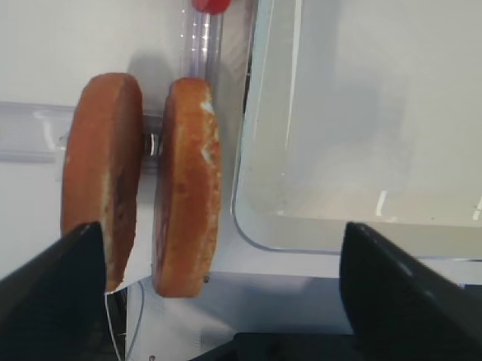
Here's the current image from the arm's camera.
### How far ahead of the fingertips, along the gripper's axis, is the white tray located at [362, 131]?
Around 124mm forward.

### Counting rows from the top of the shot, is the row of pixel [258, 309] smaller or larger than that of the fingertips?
The row number is larger for pixel [258, 309].

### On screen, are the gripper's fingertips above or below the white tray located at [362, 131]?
In the image, the gripper's fingertips are below the white tray located at [362, 131].

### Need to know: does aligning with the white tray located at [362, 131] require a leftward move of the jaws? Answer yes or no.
No

